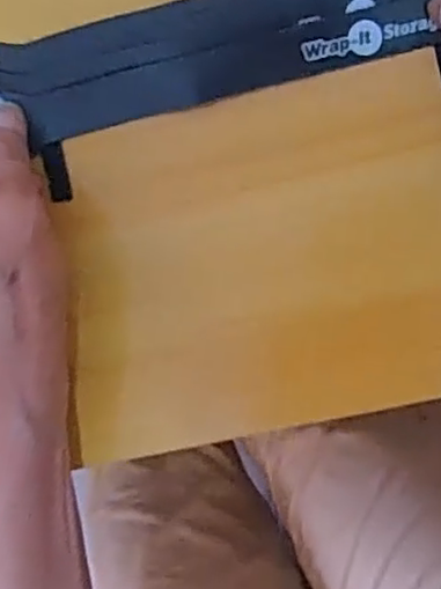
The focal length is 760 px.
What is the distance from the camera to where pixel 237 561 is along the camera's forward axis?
0.481m

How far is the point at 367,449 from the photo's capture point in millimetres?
440

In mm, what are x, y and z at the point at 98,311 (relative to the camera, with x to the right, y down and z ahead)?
(-48, 7, 309)

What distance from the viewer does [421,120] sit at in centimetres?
29.2

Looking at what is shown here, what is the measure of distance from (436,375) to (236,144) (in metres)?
0.122

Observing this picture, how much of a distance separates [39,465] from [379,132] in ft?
0.577

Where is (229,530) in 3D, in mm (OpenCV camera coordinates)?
(7, 147, 491)

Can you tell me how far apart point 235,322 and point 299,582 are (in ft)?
0.803

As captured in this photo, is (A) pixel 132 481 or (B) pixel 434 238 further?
(A) pixel 132 481

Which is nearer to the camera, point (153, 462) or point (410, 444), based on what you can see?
point (410, 444)

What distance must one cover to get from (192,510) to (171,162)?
0.268 meters

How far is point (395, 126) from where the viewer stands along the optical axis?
0.294 metres

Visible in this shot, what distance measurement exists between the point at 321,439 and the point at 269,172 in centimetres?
21.2

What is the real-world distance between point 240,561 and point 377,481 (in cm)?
10.7

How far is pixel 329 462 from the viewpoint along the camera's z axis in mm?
453

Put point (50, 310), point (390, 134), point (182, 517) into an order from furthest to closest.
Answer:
point (182, 517) → point (390, 134) → point (50, 310)

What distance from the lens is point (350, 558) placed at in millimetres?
443

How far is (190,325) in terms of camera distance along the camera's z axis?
31.0cm

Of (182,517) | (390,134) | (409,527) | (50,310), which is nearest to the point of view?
(50,310)

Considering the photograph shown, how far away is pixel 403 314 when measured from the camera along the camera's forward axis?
0.999 feet

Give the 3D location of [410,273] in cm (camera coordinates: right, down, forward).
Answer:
(7.7, -0.8, 30.4)

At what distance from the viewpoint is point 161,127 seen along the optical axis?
0.970 ft

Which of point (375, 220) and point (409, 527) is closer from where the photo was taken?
point (375, 220)
